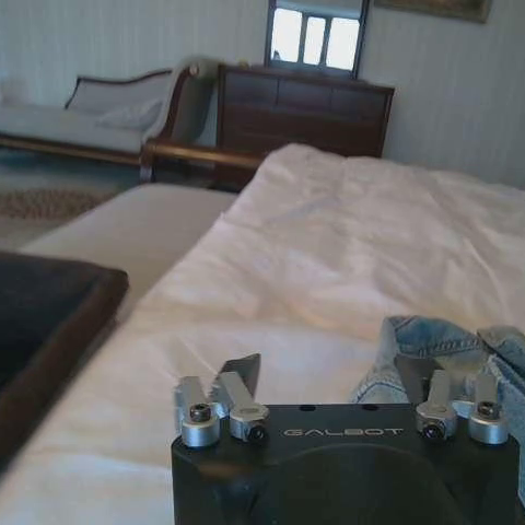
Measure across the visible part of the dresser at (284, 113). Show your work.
Real span ≈ 114.4 cm
Endpoints: (219, 105), (386, 126)
Span in pixels = sqrt((386 - 219)^2 + (126 - 105)^2) = 168 px
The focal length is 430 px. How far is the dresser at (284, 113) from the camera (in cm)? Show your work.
Depth = focal length * real span / span in pixels = 430 * 114.4 / 168 = 292.8 cm
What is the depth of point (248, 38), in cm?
319.9
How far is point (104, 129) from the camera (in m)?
2.777
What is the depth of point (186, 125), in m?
2.942
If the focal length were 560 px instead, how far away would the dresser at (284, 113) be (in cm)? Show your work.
Depth = focal length * real span / span in pixels = 560 * 114.4 / 168 = 381.3 cm
